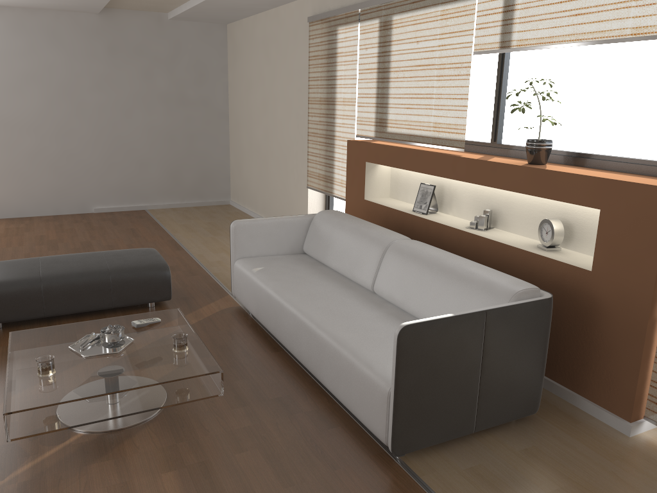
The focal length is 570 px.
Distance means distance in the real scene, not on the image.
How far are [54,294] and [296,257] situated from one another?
66.8 inches

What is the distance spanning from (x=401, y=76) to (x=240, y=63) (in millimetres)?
3835

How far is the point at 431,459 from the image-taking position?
252cm

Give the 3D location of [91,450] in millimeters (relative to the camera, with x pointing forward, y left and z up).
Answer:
(2533, 1055, -910)

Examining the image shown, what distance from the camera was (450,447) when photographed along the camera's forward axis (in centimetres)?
262

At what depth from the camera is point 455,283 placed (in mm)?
2938

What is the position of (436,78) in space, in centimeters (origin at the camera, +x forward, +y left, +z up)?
(392, -74, 116)

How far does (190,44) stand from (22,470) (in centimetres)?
648

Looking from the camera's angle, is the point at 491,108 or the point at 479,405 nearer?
the point at 479,405

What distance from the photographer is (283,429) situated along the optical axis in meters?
2.73

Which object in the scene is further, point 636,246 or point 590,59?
point 590,59

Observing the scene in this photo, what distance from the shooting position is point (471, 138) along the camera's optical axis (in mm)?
4049

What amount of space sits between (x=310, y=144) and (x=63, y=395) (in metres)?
3.90

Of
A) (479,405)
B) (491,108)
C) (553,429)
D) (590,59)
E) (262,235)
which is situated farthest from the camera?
(262,235)

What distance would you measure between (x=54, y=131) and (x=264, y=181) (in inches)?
108

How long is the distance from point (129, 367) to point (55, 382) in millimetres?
315

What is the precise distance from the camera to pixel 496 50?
3.39 metres

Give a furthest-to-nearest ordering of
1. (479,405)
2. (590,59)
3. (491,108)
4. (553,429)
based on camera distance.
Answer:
(491,108), (590,59), (553,429), (479,405)

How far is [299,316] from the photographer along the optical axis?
10.5 feet

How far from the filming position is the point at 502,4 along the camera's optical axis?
10.9ft

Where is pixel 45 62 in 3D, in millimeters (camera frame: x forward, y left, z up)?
(6976, 3465, 2254)

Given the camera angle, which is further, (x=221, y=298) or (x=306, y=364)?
(x=221, y=298)

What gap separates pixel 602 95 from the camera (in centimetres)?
310
